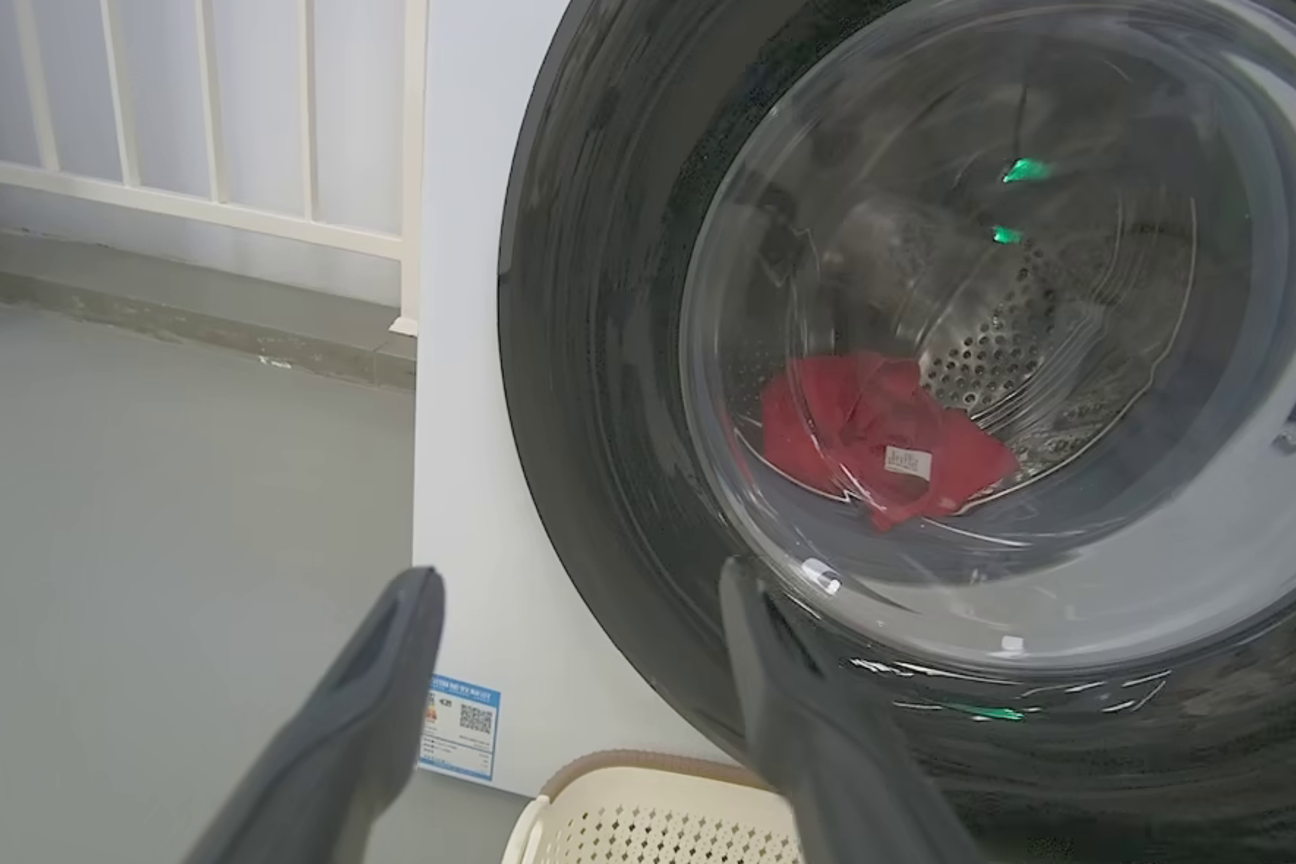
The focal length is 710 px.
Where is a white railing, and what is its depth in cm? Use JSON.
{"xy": [122, 194], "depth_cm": 107.8}
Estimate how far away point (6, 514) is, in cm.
78.2
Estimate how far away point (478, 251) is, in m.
0.37
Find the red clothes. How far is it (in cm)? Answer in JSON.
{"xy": [885, 438], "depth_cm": 47.4}
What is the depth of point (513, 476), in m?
0.42
